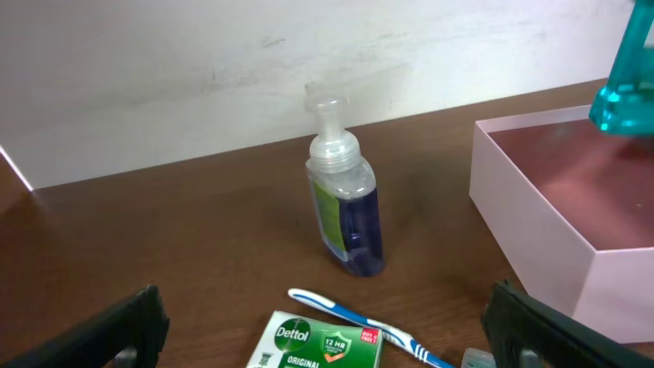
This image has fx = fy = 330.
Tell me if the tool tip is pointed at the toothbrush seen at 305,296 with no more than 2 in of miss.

Nope

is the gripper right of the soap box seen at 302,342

Yep

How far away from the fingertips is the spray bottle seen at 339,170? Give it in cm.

16.7 cm

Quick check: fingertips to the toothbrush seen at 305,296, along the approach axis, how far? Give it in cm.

15.1 cm

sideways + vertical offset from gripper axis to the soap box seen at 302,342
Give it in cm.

1.7 cm left, 13.2 cm down

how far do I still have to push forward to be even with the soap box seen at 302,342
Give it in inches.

3.6 in

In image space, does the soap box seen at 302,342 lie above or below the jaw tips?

Below

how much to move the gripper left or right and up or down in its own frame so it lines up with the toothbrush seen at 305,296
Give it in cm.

2.0 cm left, 14.8 cm down

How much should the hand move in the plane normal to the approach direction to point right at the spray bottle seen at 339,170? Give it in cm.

0.9 cm right, 3.0 cm down

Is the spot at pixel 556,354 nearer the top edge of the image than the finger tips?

Nope

